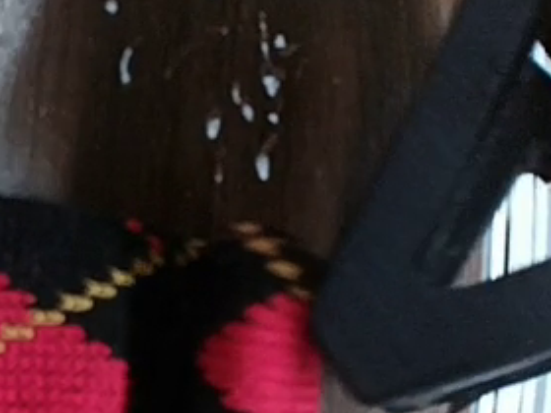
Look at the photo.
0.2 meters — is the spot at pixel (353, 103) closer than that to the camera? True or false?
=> true
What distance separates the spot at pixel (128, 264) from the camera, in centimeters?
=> 8
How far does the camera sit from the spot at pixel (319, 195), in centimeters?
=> 12
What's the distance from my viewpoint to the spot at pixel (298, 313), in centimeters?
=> 8
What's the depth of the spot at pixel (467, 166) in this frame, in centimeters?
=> 8
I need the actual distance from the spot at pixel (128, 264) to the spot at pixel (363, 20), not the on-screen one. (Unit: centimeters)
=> 9
